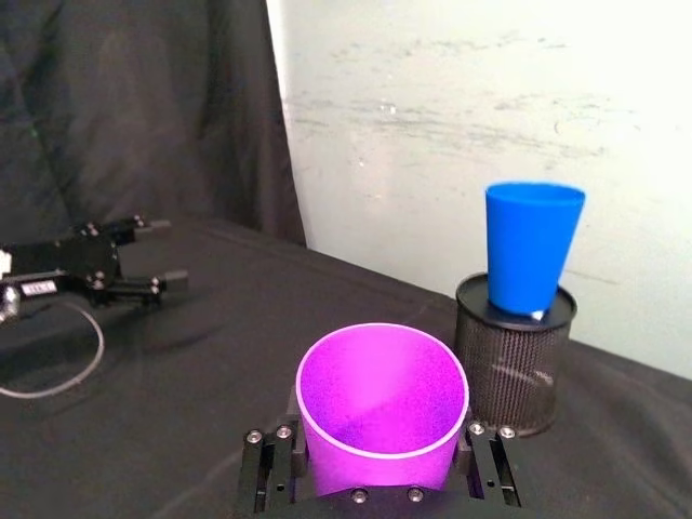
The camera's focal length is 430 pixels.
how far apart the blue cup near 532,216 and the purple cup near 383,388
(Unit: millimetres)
Roughly 160 mm.
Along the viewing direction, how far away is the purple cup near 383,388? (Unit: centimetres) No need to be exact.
Roughly 16 cm.
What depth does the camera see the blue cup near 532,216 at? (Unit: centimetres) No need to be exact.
Roughly 26 cm.
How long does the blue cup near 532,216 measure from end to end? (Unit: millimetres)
Roughly 95 mm.
